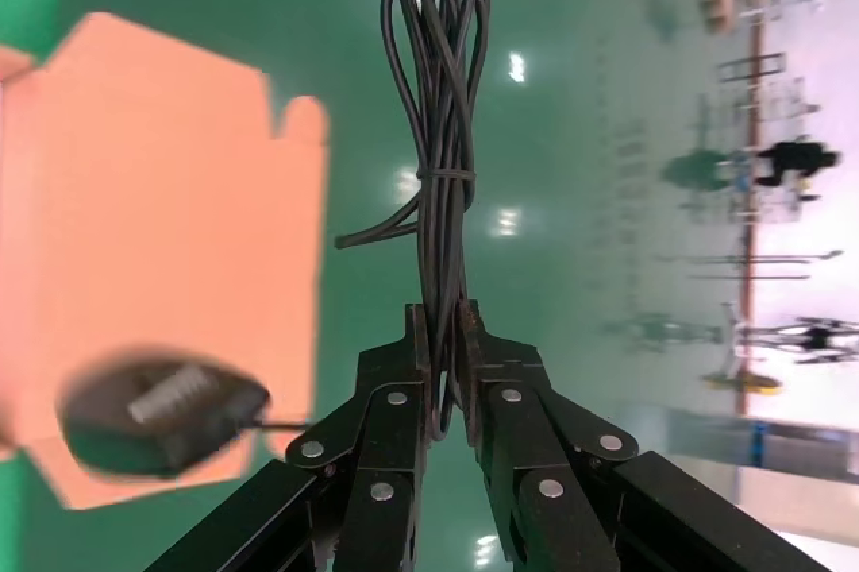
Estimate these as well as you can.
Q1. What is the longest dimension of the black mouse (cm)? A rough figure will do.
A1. 16

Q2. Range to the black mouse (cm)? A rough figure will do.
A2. 43

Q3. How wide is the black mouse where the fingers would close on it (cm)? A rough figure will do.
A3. 10

